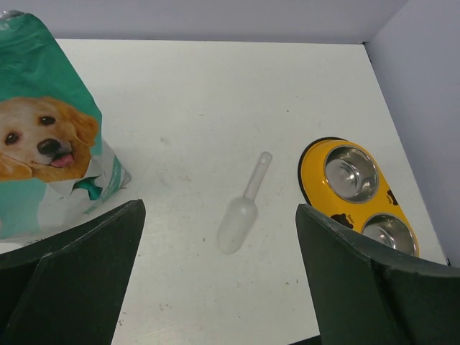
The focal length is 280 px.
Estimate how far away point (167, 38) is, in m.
0.675
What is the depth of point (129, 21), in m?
0.609
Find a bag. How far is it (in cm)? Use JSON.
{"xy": [60, 170], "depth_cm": 32.9}
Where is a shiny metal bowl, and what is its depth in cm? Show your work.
Location: (352, 175)
Endpoints: (351, 146), (351, 201)
Span in pixels = 201 - 146 = 55 px
Actual span ≈ 12.7 cm
Depth = focal length * actual span / span in pixels = 280 * 12.7 / 55 = 64.7 cm
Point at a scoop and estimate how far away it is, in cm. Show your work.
Location: (238, 219)
Endpoints: (224, 253), (267, 152)
Span in pixels = sqrt((267 - 224)^2 + (253 - 152)^2) = 110 px
Actual span ≈ 24.1 cm
Depth = focal length * actual span / span in pixels = 280 * 24.1 / 110 = 61.3 cm
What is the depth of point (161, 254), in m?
0.528
